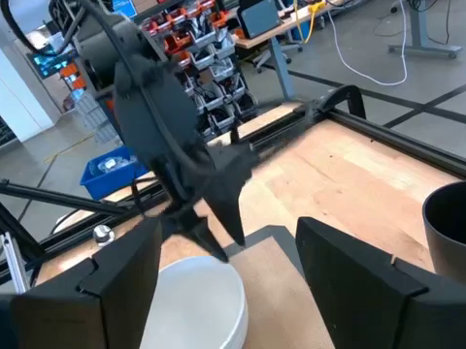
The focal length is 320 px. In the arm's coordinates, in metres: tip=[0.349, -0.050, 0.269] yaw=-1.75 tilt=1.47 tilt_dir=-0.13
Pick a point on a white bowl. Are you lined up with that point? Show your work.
White bowl: pixel (197, 319)
Spot straight below the gripper: below the image
Gap right in the image ≈ -0.133 m
Gap up in the image ≈ 0.194 m
Image right, in the arm's axes = (cos(yaw), sin(yaw)) = (cos(-1.75), sin(-1.75)) = (-0.178, -0.984)
Image up, in the arm's axes = (-sin(yaw), cos(yaw)) = (0.984, -0.178)
Move = gap right · image right + gap up · image up = -0.133 · (-0.178, -0.984) + 0.194 · (0.984, -0.178) = (0.215, 0.096) m
Goal = tip + move = (0.349, -0.050) + (0.215, 0.096) = (0.564, 0.046) m
Length of the move = √(0.215² + 0.096²) = 0.235 m
Lined up (within 0.02 m)? 0.235 ≥ 0.02, so no
